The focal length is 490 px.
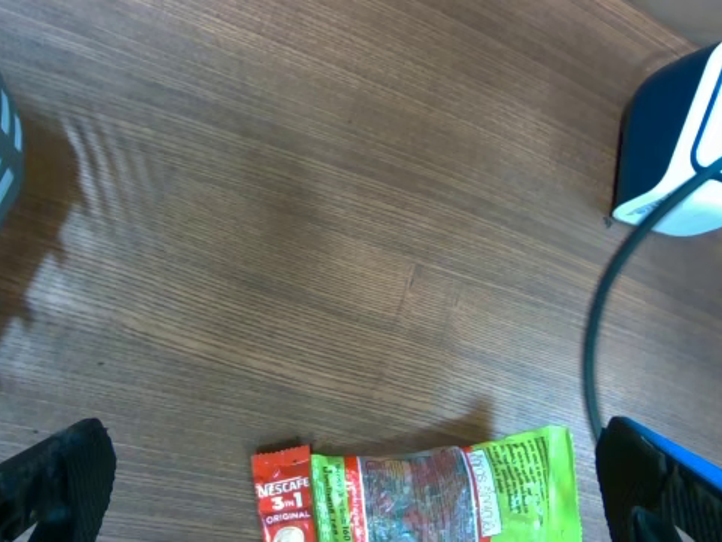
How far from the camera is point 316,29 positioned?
1.077 feet

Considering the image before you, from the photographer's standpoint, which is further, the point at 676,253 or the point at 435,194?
the point at 676,253

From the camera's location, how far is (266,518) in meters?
0.279

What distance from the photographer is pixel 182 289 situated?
0.285 metres

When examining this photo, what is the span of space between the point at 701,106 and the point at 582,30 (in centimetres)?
12.1

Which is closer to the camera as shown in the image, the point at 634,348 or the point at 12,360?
the point at 12,360

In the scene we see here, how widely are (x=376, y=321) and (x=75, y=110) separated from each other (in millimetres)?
218

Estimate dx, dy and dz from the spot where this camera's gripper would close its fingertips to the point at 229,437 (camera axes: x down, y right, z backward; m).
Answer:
(0.063, -0.075, -0.188)

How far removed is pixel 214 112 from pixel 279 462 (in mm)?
215

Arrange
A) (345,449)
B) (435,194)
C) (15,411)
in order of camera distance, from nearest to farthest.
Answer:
1. (15,411)
2. (345,449)
3. (435,194)

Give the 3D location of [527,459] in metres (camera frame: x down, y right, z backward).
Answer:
(0.117, 0.103, -0.301)

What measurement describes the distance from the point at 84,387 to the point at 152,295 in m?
0.060

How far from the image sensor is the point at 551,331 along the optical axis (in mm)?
359

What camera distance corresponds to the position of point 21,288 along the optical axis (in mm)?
260

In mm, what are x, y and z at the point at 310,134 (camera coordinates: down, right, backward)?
(-89, -33, -319)

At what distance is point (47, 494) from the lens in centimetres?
7.6

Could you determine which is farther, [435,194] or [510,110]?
[510,110]

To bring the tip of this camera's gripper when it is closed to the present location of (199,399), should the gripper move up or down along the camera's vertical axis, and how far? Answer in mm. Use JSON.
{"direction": "down", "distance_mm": 40}

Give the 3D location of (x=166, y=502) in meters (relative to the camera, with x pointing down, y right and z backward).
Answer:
(0.129, -0.108, -0.270)

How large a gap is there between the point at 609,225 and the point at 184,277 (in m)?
0.320

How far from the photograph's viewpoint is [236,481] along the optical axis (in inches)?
11.10

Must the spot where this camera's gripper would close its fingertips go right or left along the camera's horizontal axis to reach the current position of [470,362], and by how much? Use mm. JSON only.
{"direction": "right", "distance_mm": 76}

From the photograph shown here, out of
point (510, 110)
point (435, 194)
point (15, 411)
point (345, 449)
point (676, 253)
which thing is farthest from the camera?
point (676, 253)

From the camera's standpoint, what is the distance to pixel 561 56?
1.280 ft

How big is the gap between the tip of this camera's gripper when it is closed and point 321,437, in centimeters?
21.7

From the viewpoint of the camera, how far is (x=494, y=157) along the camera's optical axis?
1.182 ft

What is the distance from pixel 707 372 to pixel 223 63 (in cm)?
44.2
